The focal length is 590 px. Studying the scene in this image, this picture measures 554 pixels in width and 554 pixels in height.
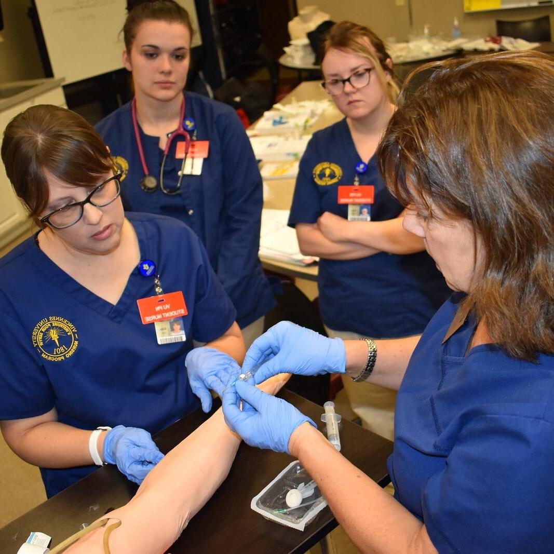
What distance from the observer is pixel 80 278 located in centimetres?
139

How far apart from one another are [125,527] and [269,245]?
148 centimetres

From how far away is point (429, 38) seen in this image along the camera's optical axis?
4938mm

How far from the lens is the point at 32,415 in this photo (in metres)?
1.36

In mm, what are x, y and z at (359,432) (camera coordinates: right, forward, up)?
(166, 1207, -316)

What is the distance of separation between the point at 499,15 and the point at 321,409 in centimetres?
554

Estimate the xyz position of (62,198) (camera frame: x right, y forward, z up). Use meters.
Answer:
(-0.47, 1.29, 0.17)

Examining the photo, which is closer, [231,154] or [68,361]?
[68,361]

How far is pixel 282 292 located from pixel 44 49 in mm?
3531

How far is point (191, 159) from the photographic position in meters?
2.07

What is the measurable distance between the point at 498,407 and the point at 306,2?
21.4ft

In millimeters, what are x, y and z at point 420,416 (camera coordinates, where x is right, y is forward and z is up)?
(235, 972, -228)

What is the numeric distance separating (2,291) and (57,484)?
486 mm

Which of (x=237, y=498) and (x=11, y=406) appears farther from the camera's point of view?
(x=11, y=406)

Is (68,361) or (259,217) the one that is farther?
(259,217)

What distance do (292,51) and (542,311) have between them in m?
4.51

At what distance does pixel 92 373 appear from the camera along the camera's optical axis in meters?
1.36

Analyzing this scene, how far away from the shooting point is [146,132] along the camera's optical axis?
210 centimetres

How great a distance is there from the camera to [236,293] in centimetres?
207

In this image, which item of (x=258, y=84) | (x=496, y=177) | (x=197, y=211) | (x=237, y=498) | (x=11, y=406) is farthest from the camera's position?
(x=258, y=84)

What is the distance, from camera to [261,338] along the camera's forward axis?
1.32 metres

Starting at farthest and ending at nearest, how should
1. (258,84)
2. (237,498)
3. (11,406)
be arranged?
(258,84)
(11,406)
(237,498)

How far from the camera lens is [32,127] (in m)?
1.26
